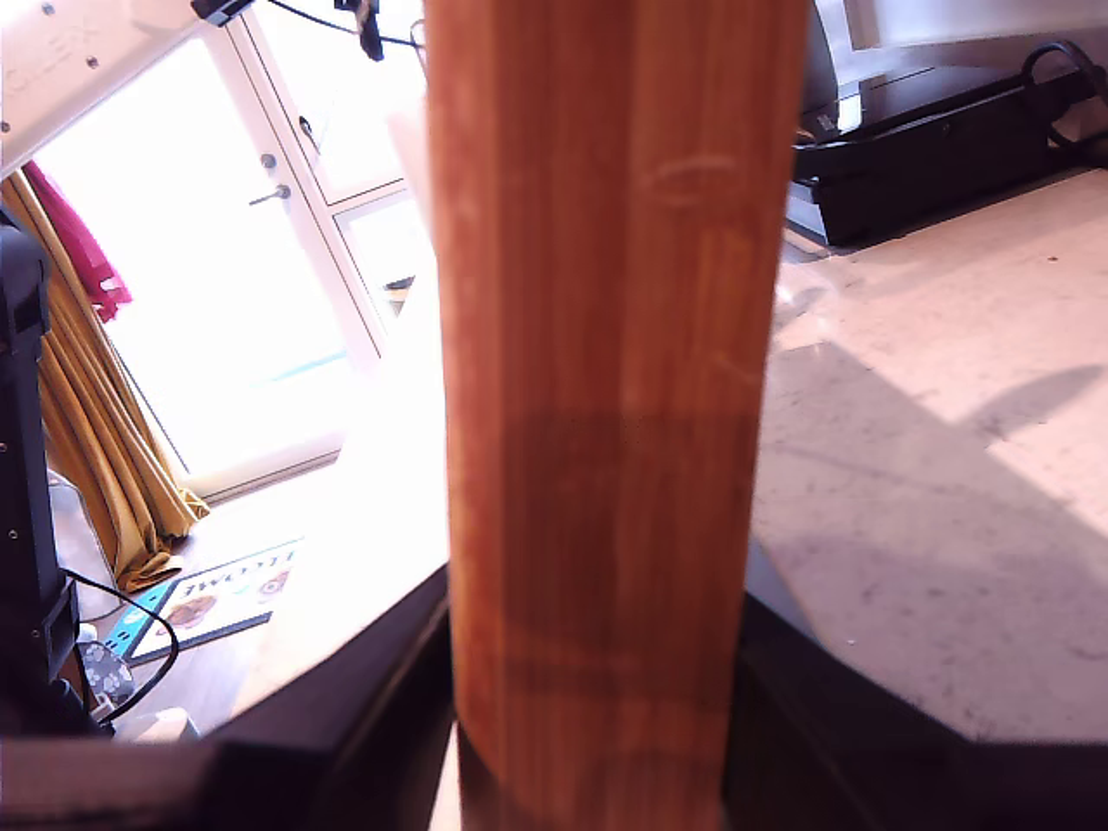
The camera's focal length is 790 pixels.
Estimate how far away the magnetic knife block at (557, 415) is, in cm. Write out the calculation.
Physical size ≈ 3.6 cm
Edges: (447, 415), (759, 415)
Size in the image = 759 - 447 = 312 px
Distance = focal length * physical size / size in the image = 790 * 3.6 / 312 = 9.1 cm
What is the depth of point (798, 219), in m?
0.664
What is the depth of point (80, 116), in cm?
45.0
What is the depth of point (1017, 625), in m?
0.252
